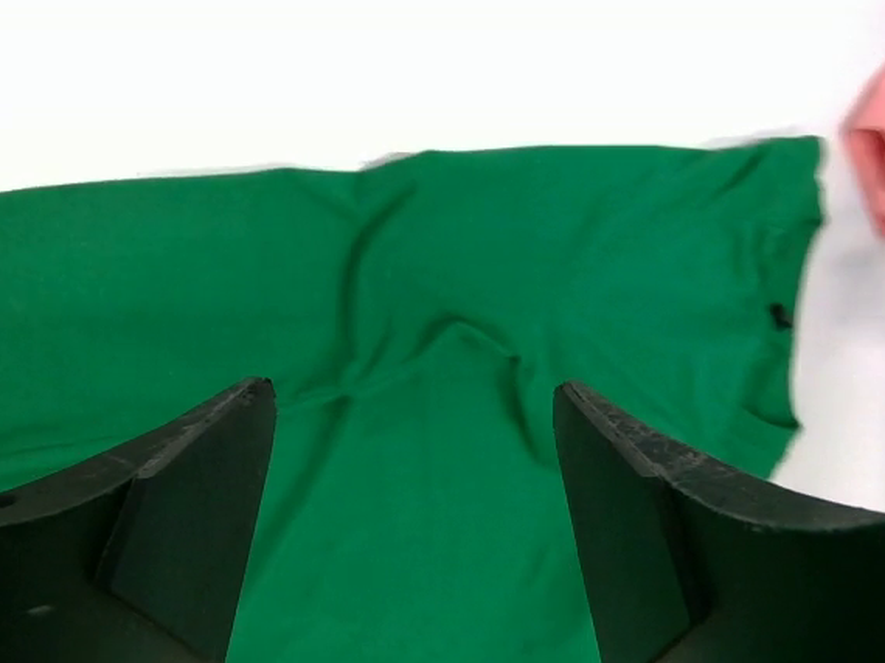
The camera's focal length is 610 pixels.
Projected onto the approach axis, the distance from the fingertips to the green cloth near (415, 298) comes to 0.12 meters.
